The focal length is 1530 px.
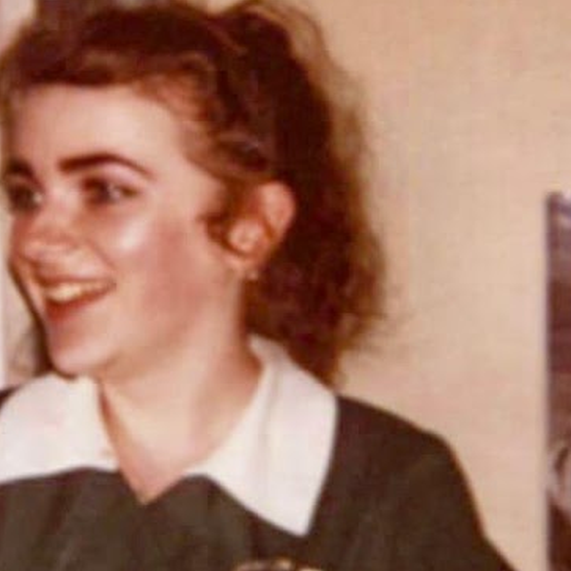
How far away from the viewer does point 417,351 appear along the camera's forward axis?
6.92ft

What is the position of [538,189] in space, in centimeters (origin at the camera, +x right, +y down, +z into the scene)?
(34, -13, 206)

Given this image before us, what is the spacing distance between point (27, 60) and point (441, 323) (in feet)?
2.88

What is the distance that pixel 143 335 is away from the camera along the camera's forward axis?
1201mm

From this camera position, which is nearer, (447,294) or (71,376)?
(71,376)

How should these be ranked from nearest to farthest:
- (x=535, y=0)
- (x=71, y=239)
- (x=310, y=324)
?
(x=71, y=239)
(x=310, y=324)
(x=535, y=0)

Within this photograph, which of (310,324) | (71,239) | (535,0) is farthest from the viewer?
(535,0)

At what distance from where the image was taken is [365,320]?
201 cm

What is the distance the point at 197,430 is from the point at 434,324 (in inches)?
35.3

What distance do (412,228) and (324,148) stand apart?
699mm

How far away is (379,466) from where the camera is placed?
3.95 ft

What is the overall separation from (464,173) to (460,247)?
0.33ft

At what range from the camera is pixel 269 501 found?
1190mm

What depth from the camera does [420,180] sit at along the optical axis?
2093 mm

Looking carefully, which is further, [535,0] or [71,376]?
[535,0]

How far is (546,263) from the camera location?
2.05 meters

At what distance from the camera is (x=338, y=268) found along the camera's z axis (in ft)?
4.74

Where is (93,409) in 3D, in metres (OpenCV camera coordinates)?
(-0.16, 0.10, 1.26)

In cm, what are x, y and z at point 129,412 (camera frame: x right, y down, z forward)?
(-13, 11, 126)

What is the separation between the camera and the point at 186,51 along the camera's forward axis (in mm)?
1236

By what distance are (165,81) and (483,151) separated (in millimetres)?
932

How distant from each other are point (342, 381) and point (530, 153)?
0.40 m
